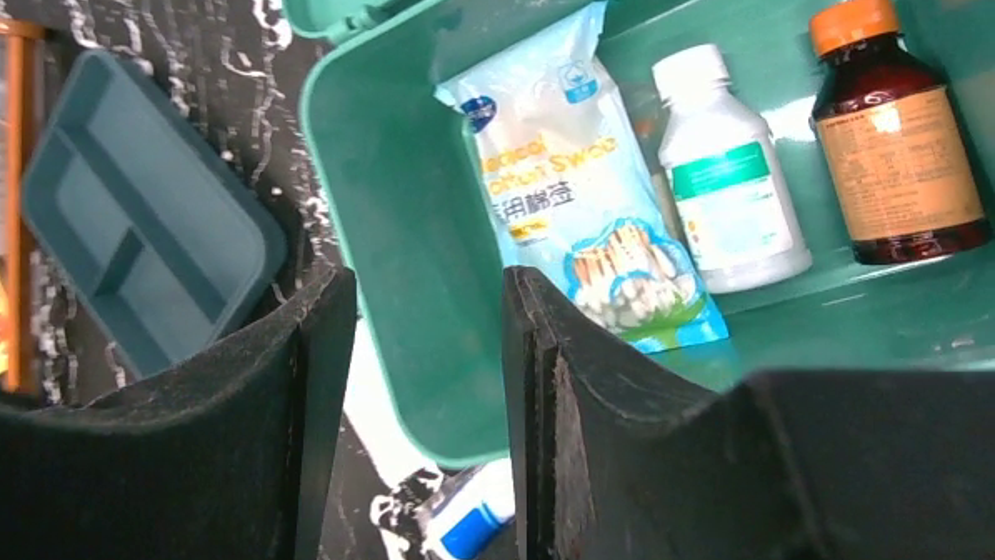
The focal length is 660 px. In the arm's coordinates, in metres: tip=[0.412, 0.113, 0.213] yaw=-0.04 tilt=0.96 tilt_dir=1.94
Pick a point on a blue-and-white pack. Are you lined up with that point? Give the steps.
Blue-and-white pack: pixel (574, 214)
Where the gripper would land, going straight down: (609, 234)
Gap right in the image ≈ -0.015 m
Gap up in the image ≈ 0.008 m
Image right, in the arm's axes = (cos(yaw), sin(yaw)) = (cos(-0.04), sin(-0.04)) = (0.999, -0.040)
Image up, in the arm's axes = (-sin(yaw), cos(yaw)) = (0.040, 0.999)
Move = gap right * image right + gap up * image up = -0.015 * (0.999, -0.040) + 0.008 * (0.040, 0.999) = (-0.015, 0.009) m
Goal = tip + move = (0.412, 0.113) + (-0.015, 0.009) = (0.397, 0.122) m
Distance to move = sqrt((-0.015)^2 + 0.009^2) = 0.017 m
Lined up (within 0.02 m)? 0.017 < 0.02, so yes
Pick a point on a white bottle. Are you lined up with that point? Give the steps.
White bottle: pixel (719, 157)
Where the gripper would land, going straight down: (609, 234)
Gap right in the image ≈ 0.045 m
Gap up in the image ≈ 0.032 m
Image right, in the arm's axes = (cos(yaw), sin(yaw)) = (cos(-0.04), sin(-0.04)) = (0.999, -0.040)
Image up, in the arm's axes = (-sin(yaw), cos(yaw)) = (0.040, 0.999)
Move = gap right * image right + gap up * image up = 0.045 * (0.999, -0.040) + 0.032 * (0.040, 0.999) = (0.046, 0.030) m
Goal = tip + move = (0.412, 0.113) + (0.046, 0.030) = (0.458, 0.143) m
Distance to move = sqrt(0.046^2 + 0.030^2) = 0.055 m
Lined up (within 0.02 m)? 0.055 >= 0.02, so no
